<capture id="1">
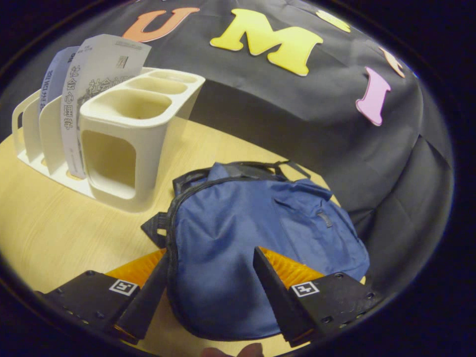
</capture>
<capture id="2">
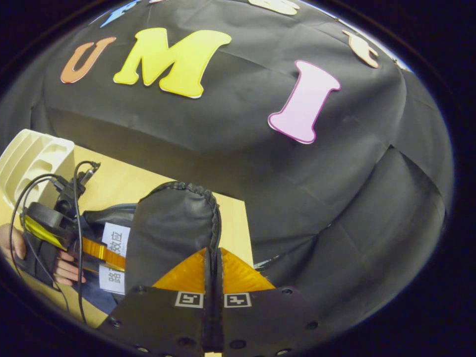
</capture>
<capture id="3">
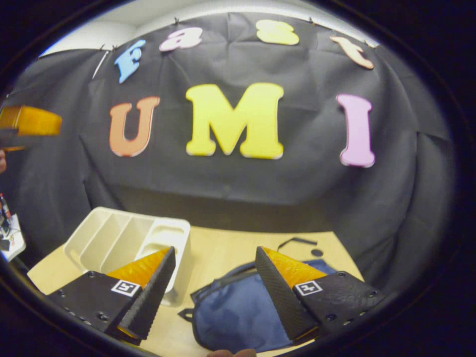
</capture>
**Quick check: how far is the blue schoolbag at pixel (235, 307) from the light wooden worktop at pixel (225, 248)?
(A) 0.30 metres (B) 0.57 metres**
A

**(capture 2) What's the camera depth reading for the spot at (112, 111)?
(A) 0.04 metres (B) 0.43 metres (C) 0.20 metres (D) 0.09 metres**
B

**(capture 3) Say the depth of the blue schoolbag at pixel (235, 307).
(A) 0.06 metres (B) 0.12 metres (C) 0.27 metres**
C

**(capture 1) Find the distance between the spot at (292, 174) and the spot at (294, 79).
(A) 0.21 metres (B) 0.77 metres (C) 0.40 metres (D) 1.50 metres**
C

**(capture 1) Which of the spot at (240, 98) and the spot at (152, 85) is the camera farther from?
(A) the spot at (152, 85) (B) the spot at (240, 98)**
B

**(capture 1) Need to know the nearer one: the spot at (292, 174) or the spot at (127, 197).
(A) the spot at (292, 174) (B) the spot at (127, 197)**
B

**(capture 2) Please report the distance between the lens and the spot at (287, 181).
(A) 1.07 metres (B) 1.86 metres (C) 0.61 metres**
C

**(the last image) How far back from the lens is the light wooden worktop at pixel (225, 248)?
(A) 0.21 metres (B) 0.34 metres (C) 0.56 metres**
C

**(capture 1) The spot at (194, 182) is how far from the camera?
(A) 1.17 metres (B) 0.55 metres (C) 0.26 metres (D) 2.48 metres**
C

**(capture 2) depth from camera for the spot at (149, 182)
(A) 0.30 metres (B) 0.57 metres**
B

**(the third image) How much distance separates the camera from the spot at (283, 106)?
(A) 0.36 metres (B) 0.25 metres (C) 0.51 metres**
C

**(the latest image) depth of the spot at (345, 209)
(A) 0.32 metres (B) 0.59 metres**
B

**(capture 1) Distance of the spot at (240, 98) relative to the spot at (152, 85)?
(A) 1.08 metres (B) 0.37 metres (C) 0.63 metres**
B

